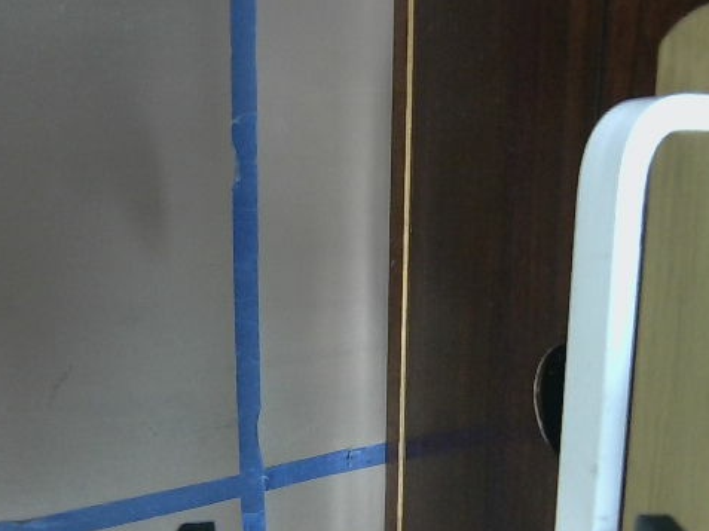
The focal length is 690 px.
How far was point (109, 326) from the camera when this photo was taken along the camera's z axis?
0.829 ft

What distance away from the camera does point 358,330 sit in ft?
0.982

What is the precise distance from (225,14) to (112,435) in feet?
0.530

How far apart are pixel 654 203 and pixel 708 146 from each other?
0.018 m

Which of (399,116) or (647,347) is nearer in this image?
(647,347)

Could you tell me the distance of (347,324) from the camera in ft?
0.972

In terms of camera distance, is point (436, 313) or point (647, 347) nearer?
point (647, 347)

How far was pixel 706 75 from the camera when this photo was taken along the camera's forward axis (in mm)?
155

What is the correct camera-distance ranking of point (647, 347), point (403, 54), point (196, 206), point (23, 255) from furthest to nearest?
point (403, 54)
point (196, 206)
point (23, 255)
point (647, 347)

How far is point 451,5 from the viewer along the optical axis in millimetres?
253

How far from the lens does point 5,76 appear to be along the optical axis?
0.229 meters

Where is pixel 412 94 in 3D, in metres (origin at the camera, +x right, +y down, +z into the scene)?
(0.023, -0.069, 0.281)

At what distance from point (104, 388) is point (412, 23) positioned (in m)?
0.184

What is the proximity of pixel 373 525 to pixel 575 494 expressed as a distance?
179mm

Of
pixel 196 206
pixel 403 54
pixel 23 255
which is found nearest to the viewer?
pixel 23 255

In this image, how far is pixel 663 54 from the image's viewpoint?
16.5 centimetres

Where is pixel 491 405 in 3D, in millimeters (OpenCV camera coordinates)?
(49, 50, 244)

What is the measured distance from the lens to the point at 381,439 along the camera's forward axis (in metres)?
0.311

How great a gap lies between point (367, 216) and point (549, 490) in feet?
0.436

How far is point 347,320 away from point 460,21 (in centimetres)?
12.7

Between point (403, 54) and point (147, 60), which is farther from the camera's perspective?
point (403, 54)

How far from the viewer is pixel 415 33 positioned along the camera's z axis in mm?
275

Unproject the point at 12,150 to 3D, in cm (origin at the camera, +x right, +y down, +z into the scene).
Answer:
(-11.3, -3.8, 23.2)
